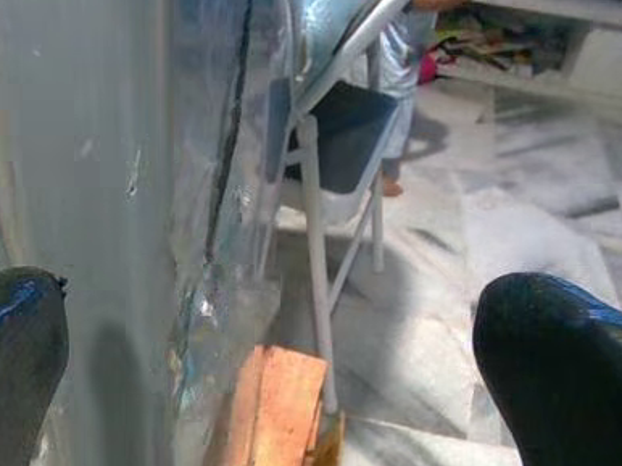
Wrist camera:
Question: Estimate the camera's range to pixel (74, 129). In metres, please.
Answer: 0.109 metres

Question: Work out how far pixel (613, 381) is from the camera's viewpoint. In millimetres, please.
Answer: 73 millimetres

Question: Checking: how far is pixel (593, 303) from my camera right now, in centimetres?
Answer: 8.2 centimetres

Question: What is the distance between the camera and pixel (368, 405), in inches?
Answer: 42.3 inches

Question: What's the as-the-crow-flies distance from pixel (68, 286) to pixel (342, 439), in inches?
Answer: 37.3 inches

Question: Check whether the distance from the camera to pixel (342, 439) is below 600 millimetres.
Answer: No

